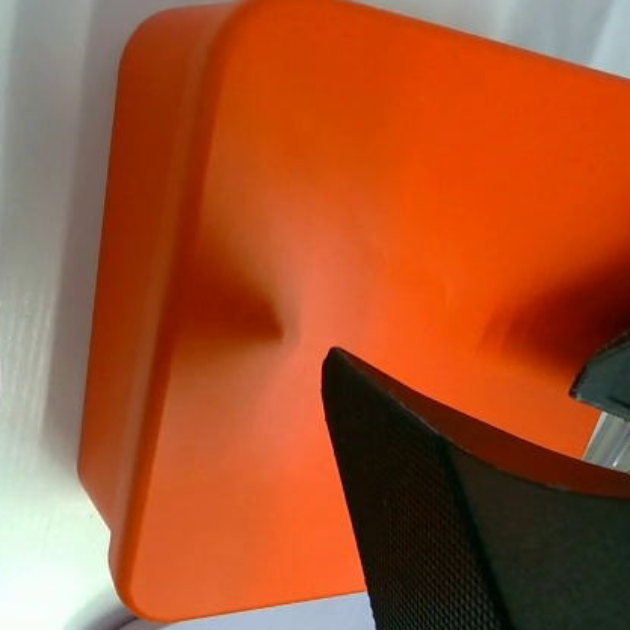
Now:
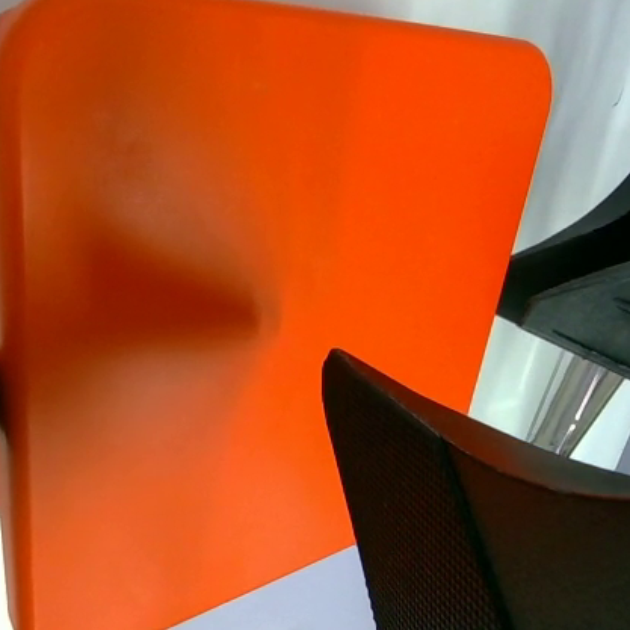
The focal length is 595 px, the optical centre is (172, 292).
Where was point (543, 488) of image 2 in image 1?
on the gripper
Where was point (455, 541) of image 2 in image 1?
on the gripper
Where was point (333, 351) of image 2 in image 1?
on the gripper
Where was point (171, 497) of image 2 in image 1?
[277, 469]
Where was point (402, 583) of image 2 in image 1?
on the gripper
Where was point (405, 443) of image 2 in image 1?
on the gripper
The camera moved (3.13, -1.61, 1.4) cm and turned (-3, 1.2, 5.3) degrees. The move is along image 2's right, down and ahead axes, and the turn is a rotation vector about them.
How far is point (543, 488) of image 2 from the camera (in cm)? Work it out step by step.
Match in image 1: it moves with the camera, so can't triangulate
Estimated depth ~ 6.4 cm
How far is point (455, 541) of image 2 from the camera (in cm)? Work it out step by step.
Match in image 1: it moves with the camera, so can't triangulate
Estimated depth ~ 8.2 cm
